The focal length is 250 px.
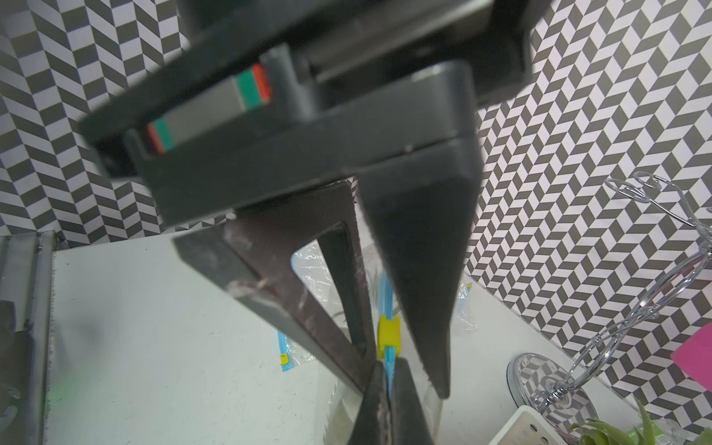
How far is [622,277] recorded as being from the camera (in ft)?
1.506

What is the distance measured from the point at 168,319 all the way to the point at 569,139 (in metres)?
0.740

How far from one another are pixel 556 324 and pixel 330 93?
0.683 m

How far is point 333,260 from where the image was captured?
0.105m

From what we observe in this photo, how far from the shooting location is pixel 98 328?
12.88 inches

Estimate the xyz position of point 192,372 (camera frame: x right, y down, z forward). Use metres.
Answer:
(-0.227, 0.171, 0.319)

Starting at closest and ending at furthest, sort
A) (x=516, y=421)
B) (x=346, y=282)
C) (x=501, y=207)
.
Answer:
(x=346, y=282), (x=516, y=421), (x=501, y=207)

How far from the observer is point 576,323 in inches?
20.43

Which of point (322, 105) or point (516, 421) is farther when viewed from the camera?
point (516, 421)

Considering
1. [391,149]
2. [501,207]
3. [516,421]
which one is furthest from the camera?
[501,207]

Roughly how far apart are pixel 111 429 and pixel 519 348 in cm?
62.1

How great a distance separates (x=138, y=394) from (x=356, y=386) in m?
0.351

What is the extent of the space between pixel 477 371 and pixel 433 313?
470 millimetres

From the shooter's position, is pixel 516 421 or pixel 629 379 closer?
pixel 516 421

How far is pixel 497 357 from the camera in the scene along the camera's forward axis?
0.482 meters

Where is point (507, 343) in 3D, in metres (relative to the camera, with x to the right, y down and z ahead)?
(0.284, 0.219, 0.511)

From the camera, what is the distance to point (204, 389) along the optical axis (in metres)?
0.308

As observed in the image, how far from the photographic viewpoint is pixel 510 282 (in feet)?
1.963

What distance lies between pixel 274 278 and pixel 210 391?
0.349 metres

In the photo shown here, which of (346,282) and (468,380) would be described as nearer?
(346,282)

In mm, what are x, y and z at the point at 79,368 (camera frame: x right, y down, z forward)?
(-338, 150, 291)

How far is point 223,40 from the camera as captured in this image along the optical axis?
0.046m

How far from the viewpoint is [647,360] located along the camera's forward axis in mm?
451
